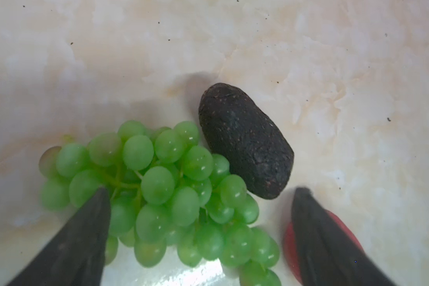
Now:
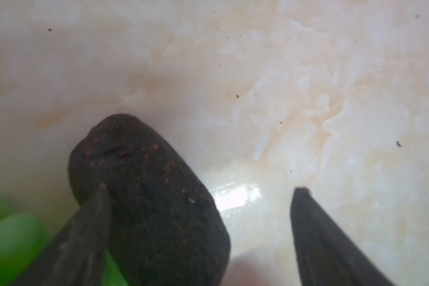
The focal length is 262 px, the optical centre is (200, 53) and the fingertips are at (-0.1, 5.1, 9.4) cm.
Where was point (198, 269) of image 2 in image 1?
[280, 159]
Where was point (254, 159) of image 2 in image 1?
[293, 123]
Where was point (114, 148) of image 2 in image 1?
[228, 95]
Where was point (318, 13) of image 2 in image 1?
[320, 32]
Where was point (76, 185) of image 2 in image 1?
[211, 114]
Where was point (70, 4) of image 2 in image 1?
[178, 26]
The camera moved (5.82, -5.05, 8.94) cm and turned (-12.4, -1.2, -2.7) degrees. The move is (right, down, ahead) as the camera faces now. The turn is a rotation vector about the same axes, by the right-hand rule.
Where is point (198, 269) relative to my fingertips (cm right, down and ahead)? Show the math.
Same point in image 1: (280, 159)
Lens distortion: small
Without the rotation = (280, 159) rotated by (12.4, 1.2, 2.7) degrees = (277, 101)
Parallax in y = 101 − 269 = -168 px
Pixels from centre = 101 − 53 = 48 px
Depth = (focal length × move down − pixels from centre × move ahead) ÷ parallax = (262 × (-5.05) − 48 × 8.94) ÷ (-168) = (-1323.1 − 429.12) ÷ (-168) = -1752.22 ÷ (-168) = 10.4 cm
Right of the camera ≈ 0.0 cm
Down from the camera ≈ 8.0 cm
From the fingertips = (right, down, depth) − fingertips = (0.0, 8.0, 10.4) − (-0.1, 5.1, 9.4) = (0.1, 2.9, 1.0) cm
Would the fingertips close on that exact spot? no
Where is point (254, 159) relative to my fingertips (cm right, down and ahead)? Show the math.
Same point in image 1: (293, 123)
Lens distortion: small
Without the rotation = (293, 123) rotated by (12.4, 1.2, 2.7) degrees = (294, 69)
Parallax in y = 69 − 159 = -90 px
Pixels from centre = 69 − 53 = 16 px
Depth = (focal length × move down − pixels from centre × move ahead) ÷ parallax = (262 × (-5.05) − 16 × 8.94) ÷ (-90) = (-1323.1 − 143.04) ÷ (-90) = -1466.14 ÷ (-90) = 16.3 cm
Right of the camera ≈ 3.3 cm
Down from the camera ≈ 6.2 cm
From the fingertips = (right, down, depth) − fingertips = (3.3, 6.2, 16.3) − (-0.1, 5.1, 9.4) = (3.4, 1.1, 6.9) cm
Would the fingertips close on that exact spot? no
